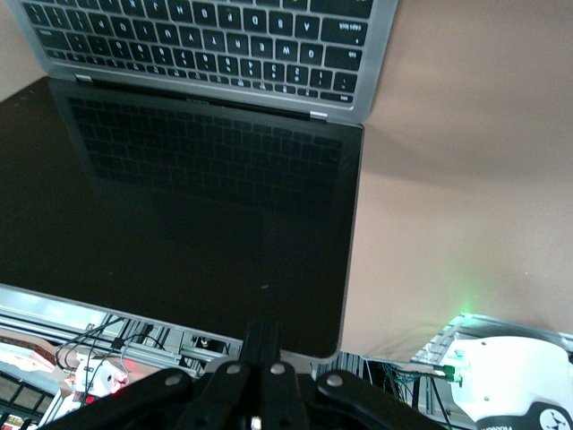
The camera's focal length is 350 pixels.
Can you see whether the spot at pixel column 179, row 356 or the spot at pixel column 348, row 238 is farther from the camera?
The spot at pixel column 179, row 356.
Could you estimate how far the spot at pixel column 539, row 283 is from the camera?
About 42.1 centimeters.
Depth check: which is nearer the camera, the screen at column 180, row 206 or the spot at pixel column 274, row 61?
The screen at column 180, row 206.
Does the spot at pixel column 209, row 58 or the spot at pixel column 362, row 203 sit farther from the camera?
The spot at pixel column 362, row 203.
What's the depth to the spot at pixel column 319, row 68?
About 26.7 centimeters.
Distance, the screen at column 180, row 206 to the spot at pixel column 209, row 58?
About 13.6 centimeters.
